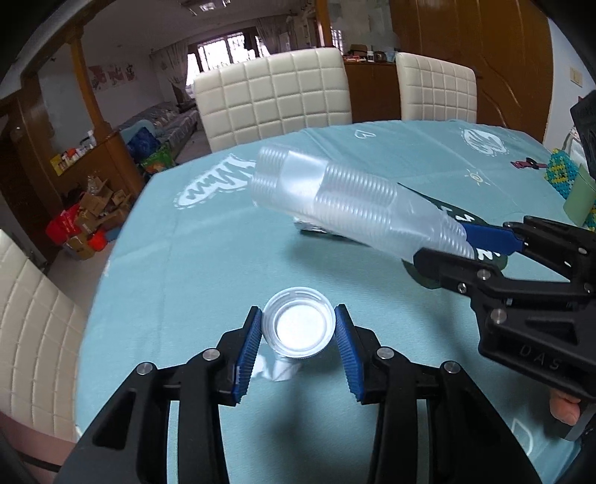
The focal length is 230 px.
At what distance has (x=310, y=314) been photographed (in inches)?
5.08

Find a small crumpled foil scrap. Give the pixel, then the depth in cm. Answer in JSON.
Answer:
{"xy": [278, 367], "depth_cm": 15.5}

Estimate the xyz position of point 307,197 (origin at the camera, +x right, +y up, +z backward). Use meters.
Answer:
(0.006, 0.035, -0.143)

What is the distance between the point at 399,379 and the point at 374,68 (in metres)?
2.112

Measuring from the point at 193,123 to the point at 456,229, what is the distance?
15.137 ft

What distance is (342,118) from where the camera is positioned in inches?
21.41

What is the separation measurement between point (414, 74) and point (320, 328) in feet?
2.594

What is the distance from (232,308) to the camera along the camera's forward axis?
19.4 centimetres

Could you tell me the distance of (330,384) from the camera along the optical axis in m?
0.141

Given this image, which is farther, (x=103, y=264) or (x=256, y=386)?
(x=103, y=264)

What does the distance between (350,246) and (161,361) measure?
0.213 metres

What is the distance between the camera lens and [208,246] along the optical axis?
0.824 ft

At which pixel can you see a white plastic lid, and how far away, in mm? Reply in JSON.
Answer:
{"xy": [298, 327], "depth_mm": 126}

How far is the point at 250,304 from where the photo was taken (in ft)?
0.638

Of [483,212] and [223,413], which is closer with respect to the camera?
[223,413]

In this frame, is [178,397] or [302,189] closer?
[178,397]

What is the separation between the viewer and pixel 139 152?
6.229 feet

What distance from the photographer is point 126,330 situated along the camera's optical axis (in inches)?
7.37

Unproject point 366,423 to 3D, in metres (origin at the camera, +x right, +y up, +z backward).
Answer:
(0.046, -0.114, -0.117)

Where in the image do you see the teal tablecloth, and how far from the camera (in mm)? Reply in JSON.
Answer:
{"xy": [186, 261], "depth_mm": 241}
